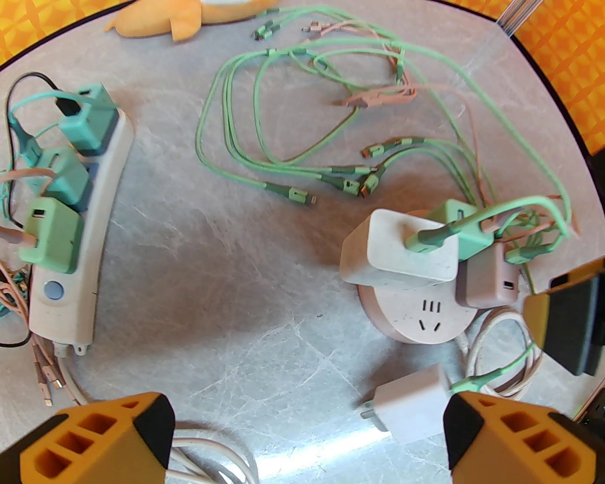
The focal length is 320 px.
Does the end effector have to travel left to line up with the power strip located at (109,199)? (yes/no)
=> yes
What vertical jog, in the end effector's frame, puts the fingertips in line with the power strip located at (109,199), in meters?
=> 0.025 meters up
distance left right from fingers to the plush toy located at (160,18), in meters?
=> 0.125 meters to the left
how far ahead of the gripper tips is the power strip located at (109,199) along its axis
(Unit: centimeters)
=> 14.8 centimeters
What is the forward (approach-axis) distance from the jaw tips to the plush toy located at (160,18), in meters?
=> 0.254 meters
